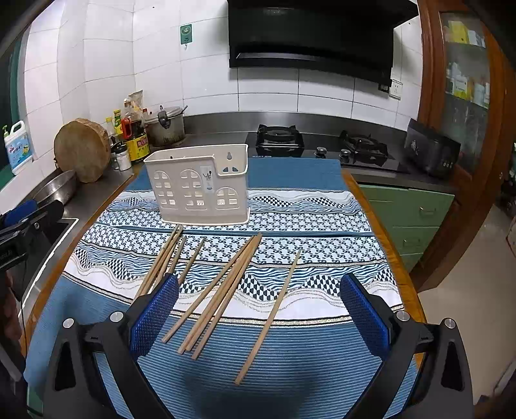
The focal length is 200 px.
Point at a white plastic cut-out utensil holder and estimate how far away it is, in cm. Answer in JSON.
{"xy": [199, 185], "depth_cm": 33.5}
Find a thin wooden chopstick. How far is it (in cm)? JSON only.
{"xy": [255, 349], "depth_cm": 20.7}
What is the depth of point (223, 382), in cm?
17.3
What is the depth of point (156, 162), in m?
0.312
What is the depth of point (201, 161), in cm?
30.5
